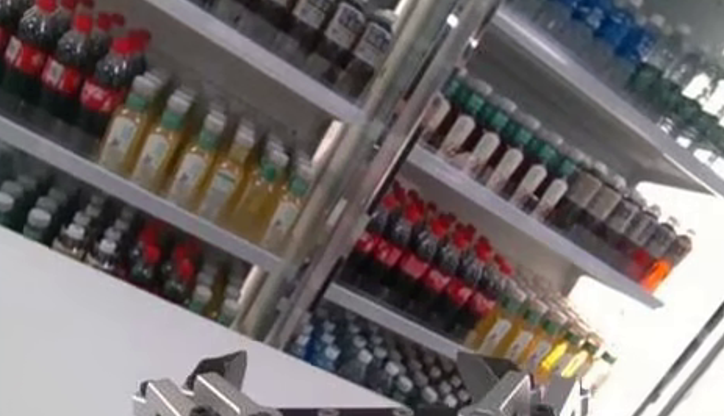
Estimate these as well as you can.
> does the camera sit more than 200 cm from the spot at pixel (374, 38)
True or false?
False.
